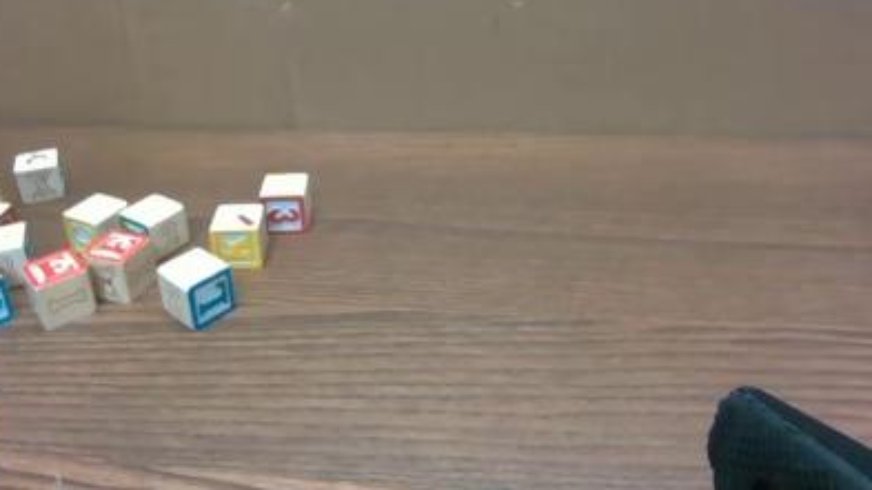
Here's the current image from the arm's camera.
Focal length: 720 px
If the image were spun half a turn in its own plane, would the lettered cube at pixel <56, 273> lie to the left or right of the yellow-faced cube at pixel <238, 218>? Answer: right
The arm must reach the yellow-faced cube at pixel <238, 218>, starting from the lettered cube at pixel <56, 273>; which direction across the image is that, right or left? Answer: right
